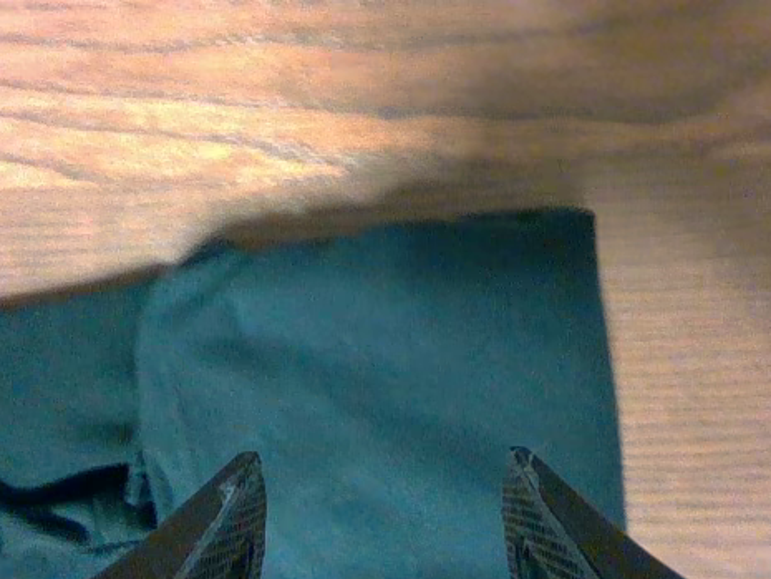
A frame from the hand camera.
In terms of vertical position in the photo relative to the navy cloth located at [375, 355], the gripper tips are further down.
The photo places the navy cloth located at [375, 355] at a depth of 208 mm.
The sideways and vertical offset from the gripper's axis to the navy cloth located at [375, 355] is 2 mm to the left and 36 mm down.
